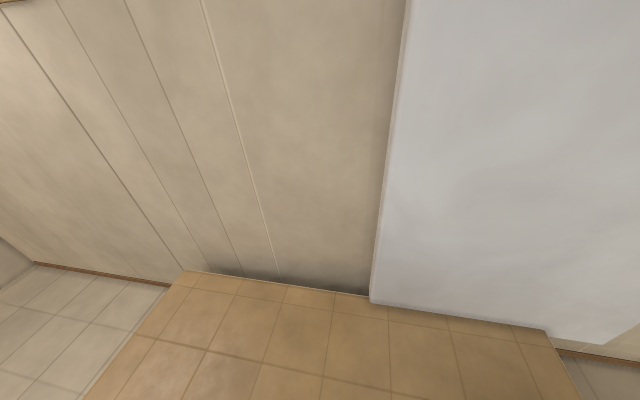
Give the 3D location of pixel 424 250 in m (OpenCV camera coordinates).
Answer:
(0.370, 0.179, 0.798)

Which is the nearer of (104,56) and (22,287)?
(104,56)

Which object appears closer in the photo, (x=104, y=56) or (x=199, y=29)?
(x=199, y=29)

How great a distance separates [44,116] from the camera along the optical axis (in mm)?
1003

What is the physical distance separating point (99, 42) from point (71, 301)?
2.100 meters

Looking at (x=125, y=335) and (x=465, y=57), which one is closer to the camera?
(x=465, y=57)

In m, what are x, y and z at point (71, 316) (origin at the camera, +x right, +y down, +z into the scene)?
(-1.872, 0.877, 1.696)

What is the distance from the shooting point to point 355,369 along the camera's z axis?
0.867 metres

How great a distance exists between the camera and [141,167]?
1.078 meters

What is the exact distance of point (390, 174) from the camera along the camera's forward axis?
646mm

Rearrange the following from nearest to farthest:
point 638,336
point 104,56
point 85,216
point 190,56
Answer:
point 190,56 → point 104,56 → point 638,336 → point 85,216

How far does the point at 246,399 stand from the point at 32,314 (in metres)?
2.149

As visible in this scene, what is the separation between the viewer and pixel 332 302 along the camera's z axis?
1085mm

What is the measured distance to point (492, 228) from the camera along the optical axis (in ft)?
2.254

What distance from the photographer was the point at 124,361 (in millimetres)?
936

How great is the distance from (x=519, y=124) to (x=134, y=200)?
1.656 m

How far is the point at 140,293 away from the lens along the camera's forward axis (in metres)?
1.817

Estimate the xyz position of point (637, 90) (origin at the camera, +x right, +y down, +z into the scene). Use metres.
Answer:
(0.612, -0.211, 0.434)

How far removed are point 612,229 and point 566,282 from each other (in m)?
0.248

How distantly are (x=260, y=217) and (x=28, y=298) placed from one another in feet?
7.607

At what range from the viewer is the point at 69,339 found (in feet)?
5.130

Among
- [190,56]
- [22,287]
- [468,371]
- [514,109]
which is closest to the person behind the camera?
[514,109]

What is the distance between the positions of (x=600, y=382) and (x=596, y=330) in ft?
2.418
